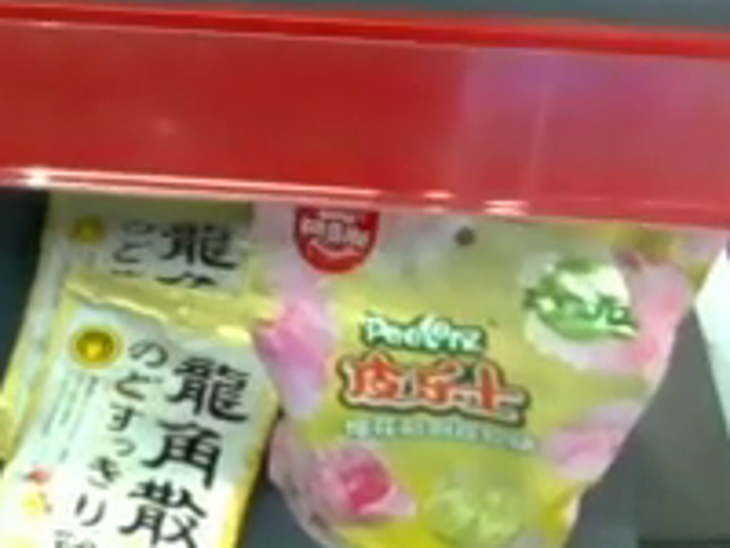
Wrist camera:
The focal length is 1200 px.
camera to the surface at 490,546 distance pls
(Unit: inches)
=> 23.1
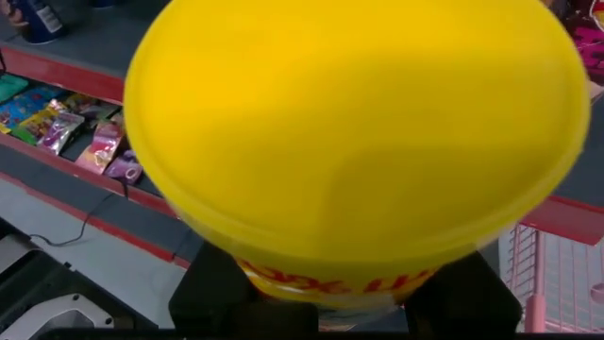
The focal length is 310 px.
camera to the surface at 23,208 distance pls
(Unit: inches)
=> 56.4
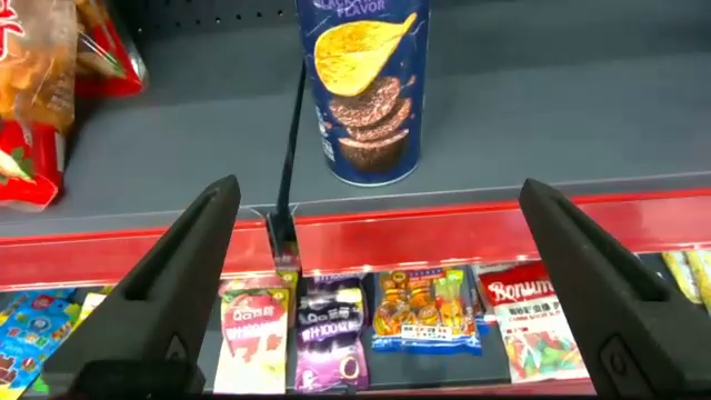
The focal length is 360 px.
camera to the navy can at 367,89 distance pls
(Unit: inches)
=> 7.2
